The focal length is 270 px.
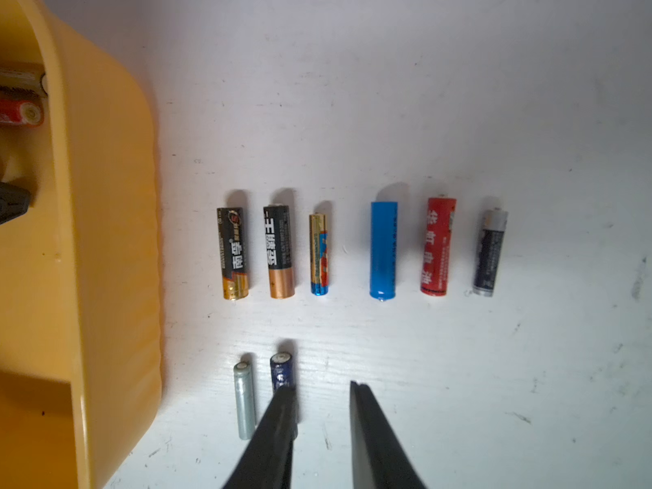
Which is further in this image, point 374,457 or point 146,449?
point 146,449

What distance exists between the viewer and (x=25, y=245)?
0.556ft

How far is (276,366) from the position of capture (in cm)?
15.4

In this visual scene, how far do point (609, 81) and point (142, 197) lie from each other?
9.42 inches

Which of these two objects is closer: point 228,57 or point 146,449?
point 228,57

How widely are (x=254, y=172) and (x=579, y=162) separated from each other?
168 mm

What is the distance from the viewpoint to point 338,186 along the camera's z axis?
0.498 feet

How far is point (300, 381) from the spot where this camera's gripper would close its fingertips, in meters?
0.079

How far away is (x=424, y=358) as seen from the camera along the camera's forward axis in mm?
160

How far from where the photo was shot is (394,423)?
0.166 m

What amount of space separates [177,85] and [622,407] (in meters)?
0.296

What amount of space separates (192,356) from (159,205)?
0.090 meters

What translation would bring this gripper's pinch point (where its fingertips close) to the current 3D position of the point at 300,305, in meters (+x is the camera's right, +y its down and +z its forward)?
(-0.013, -0.017, 0.067)

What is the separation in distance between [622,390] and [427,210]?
0.465ft

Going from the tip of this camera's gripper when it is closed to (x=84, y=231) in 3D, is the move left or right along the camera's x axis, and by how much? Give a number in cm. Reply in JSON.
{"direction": "left", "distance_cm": 9.0}

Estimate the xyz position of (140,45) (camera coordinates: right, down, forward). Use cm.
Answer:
(-10.5, -10.5, 15.0)

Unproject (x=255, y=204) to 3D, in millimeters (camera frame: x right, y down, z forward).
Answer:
(-41, -22, 156)

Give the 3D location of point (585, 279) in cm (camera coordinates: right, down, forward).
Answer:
(13.6, 1.7, 14.8)

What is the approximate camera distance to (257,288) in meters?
0.163

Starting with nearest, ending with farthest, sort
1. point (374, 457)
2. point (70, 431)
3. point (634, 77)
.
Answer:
point (374, 457) < point (634, 77) < point (70, 431)

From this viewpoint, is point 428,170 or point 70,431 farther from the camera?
point 70,431

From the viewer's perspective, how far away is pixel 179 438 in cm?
18.0

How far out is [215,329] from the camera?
0.552 ft

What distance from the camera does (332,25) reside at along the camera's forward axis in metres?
0.142

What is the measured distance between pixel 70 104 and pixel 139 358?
0.117m

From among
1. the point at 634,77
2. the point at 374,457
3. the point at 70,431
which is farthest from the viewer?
the point at 70,431

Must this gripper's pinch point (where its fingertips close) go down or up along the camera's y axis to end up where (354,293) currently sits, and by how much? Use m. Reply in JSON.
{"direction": "up", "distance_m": 0.024}
